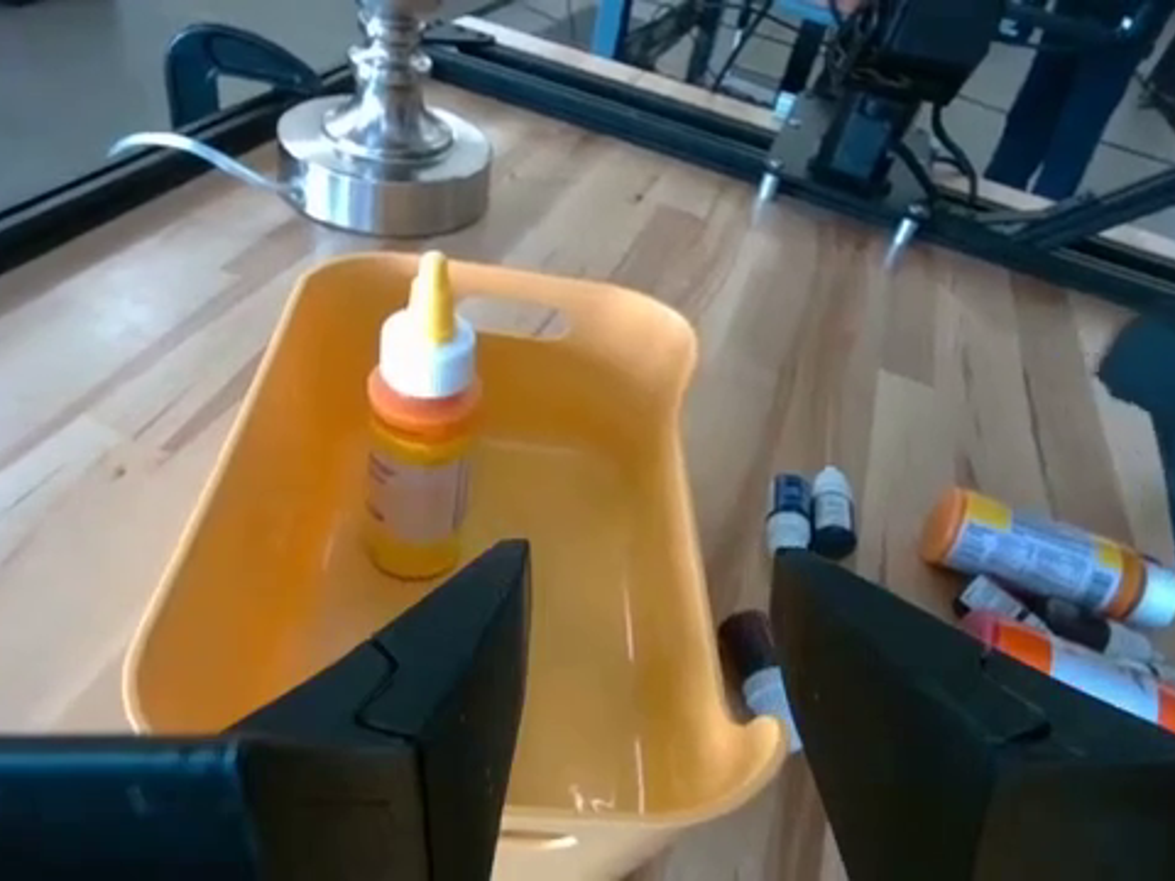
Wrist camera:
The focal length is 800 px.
What's the bottle at (424, 390)'s width?
1 in
Along the viewing direction, how far away is the orange tray?
10 in
